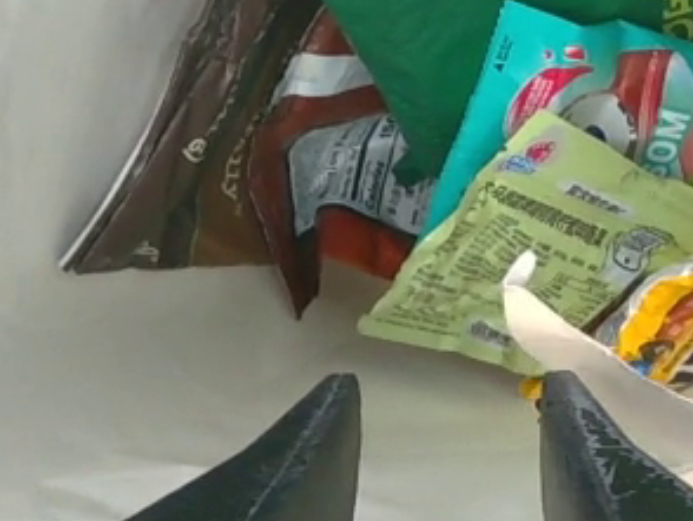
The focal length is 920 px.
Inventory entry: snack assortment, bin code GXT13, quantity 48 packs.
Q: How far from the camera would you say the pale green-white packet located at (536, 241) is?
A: 11.4 inches.
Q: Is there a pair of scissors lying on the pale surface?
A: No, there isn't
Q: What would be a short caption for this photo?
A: Colorful packets near a gripper
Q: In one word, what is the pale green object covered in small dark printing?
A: Packet
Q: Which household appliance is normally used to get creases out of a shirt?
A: An iron
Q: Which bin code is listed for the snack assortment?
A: The bin code listed is GXT13.
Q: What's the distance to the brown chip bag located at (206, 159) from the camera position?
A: Roughly 11.0 inches from the viewpoint.
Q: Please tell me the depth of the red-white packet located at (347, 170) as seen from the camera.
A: Approximately 13.8 inches.
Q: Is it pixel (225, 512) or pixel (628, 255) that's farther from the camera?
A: Pixel (628, 255) sits farther back.
